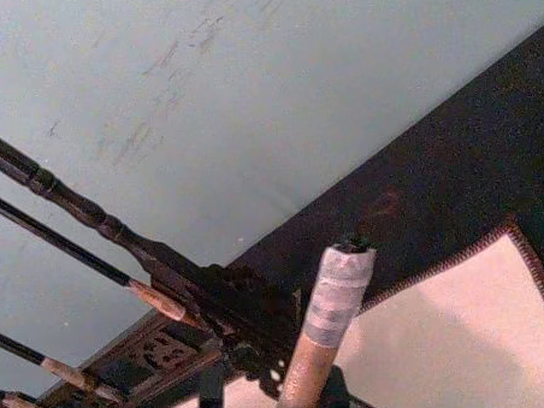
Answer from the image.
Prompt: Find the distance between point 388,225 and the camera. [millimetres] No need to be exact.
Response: Measured from the camera, point 388,225 is 340 millimeters away.

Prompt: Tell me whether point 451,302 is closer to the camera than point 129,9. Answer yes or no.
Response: yes

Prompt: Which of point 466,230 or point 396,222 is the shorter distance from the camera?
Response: From the camera's viewpoint, the closer of point 466,230 and point 396,222 is point 466,230.

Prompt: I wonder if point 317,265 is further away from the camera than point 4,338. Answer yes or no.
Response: yes

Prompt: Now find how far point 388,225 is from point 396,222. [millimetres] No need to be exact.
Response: The estimated distance from point 388,225 to point 396,222 is 7 millimeters.

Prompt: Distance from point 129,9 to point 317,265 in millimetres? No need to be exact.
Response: The distance of point 317,265 from point 129,9 is about 238 millimeters.

